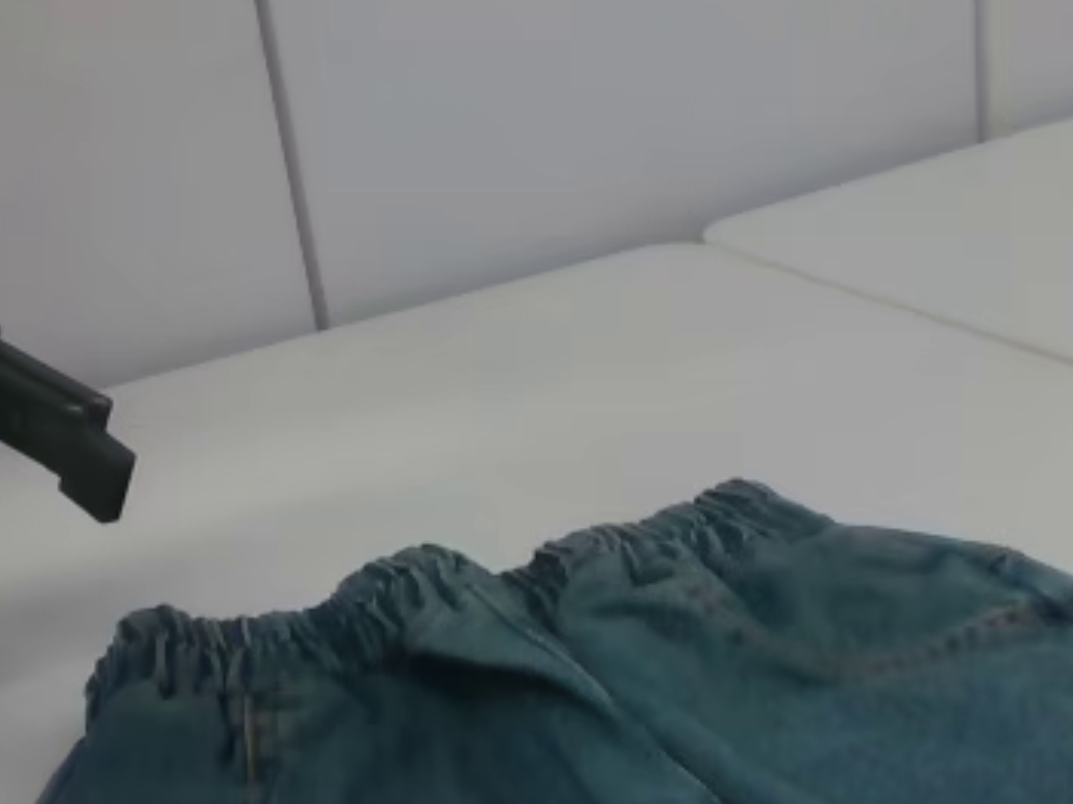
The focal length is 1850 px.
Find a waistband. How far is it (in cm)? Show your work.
Position in the image: (353, 631)
Endpoints: (93, 678), (811, 511)
Apparent size = sqrt((811 - 93)^2 + (678 - 511)^2) = 737 px
Actual size ≈ 23.2 cm
Distance = focal length * actual size / apparent size = 1850 * 23.2 / 737 = 58.2 cm
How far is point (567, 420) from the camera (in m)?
0.731
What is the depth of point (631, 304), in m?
0.859
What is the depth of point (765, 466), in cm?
65.3
